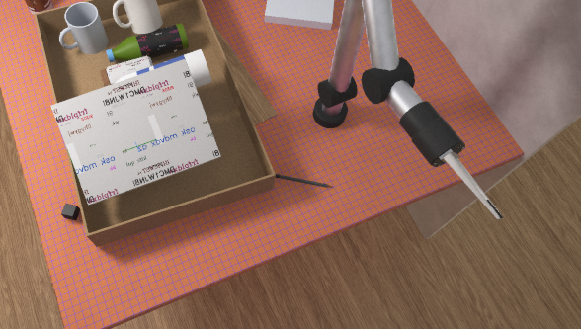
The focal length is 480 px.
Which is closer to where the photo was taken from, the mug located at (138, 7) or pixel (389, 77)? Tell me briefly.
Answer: Pixel (389, 77) is closer to the camera.
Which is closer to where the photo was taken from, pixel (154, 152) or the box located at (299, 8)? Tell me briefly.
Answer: Pixel (154, 152) is closer to the camera.
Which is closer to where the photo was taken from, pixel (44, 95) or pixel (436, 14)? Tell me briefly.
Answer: Pixel (44, 95) is closer to the camera.
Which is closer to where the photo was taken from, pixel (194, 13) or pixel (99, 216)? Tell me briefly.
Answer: Pixel (99, 216) is closer to the camera.
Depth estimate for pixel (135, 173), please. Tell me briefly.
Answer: 928 millimeters or so.
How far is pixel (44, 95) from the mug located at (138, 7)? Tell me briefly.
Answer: Somewhere around 313 millimeters.
